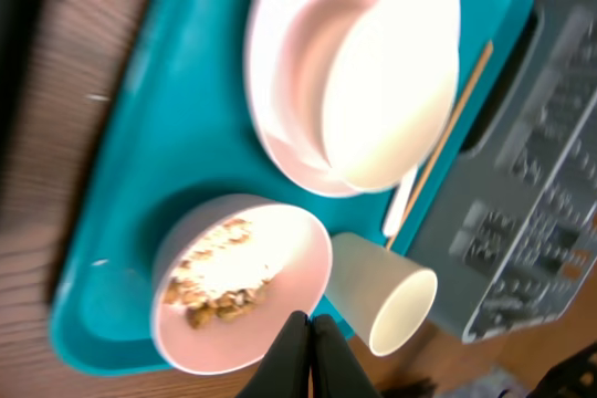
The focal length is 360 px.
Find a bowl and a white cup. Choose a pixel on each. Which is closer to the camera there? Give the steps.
Bowl: pixel (213, 349), depth ~ 24.0 cm
White cup: pixel (380, 292), depth ~ 26.6 cm
Depths: 24.0 < 26.6
Closer: bowl
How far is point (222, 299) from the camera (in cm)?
24.1
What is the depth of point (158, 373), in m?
0.264
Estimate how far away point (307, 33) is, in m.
0.216
